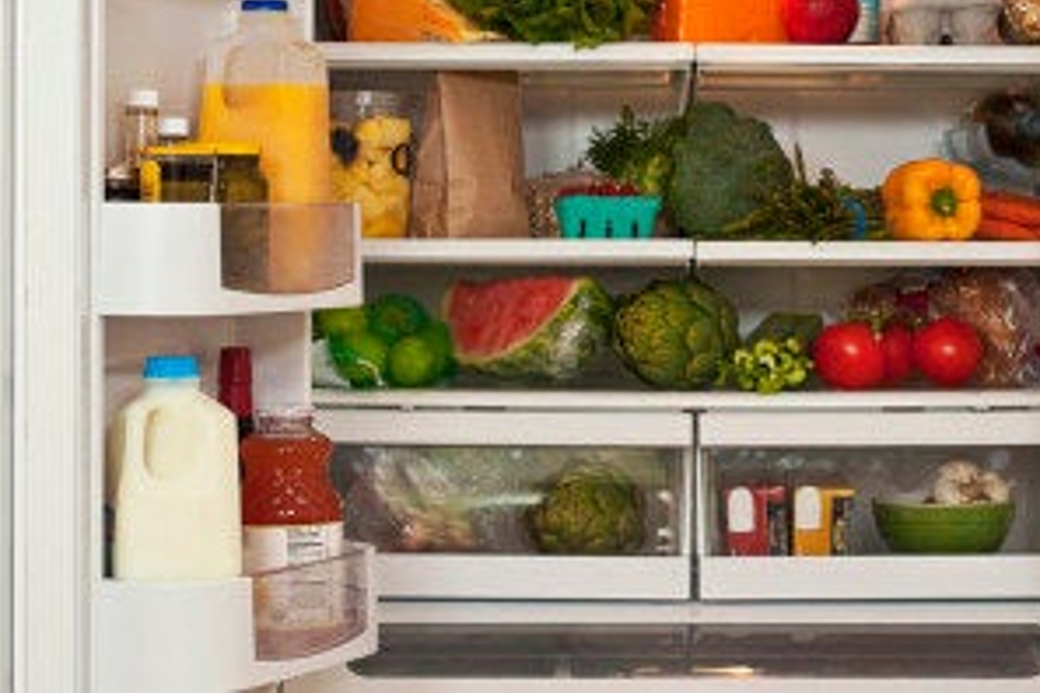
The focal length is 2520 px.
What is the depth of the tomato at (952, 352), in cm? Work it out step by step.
Edges: (911, 351), (985, 351)
Actual size ≈ 9.5 cm
Apparent size = 985 - 911 = 74 px
Distance from the camera = focal length × actual size / apparent size = 2520 × 9.5 / 74 = 323.5 cm
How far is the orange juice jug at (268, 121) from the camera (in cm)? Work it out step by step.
Edges: (247, 0), (288, 293)
Actual size ≈ 30.9 cm
Apparent size = √((288 - 247)² + (293 - 0)²) = 296 px
Distance from the camera = focal length × actual size / apparent size = 2520 × 30.9 / 296 = 263.1 cm
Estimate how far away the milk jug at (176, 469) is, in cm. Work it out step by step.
Edges: (176, 353), (176, 583)
Actual size ≈ 22.1 cm
Apparent size = 583 - 353 = 230 px
Distance from the camera = focal length × actual size / apparent size = 2520 × 22.1 / 230 = 242.1 cm
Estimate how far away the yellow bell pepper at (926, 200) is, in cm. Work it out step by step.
Edges: (881, 199), (983, 199)
Actual size ≈ 12.9 cm
Apparent size = 983 - 881 = 102 px
Distance from the camera = focal length × actual size / apparent size = 2520 × 12.9 / 102 = 318.7 cm
